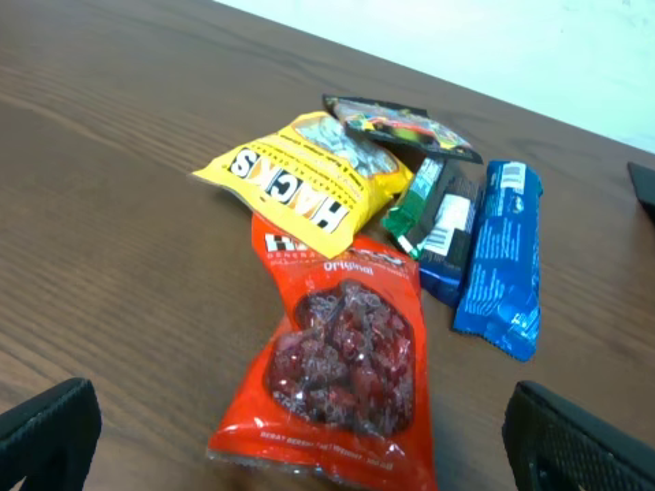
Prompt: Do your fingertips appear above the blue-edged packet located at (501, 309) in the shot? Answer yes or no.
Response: No.

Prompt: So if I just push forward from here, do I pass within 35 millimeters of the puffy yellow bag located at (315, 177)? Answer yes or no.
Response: Yes.

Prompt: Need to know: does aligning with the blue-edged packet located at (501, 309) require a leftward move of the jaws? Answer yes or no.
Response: No.

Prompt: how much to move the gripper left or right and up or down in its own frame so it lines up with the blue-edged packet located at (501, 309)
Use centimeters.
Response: Move the gripper 12.6 centimeters to the right and 8.3 centimeters down.

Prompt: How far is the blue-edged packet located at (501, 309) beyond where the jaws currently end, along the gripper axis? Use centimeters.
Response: 15.9 centimeters.

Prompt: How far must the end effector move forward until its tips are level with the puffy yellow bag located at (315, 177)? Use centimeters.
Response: Estimated 20.9 centimeters.

